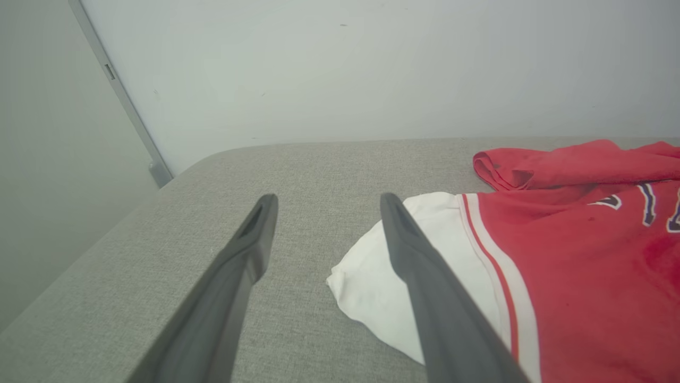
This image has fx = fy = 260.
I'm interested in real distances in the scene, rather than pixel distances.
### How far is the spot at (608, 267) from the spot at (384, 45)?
I'd say 48.5 cm.

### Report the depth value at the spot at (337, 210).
27.4 cm.

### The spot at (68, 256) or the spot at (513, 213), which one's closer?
The spot at (513, 213), it seems.

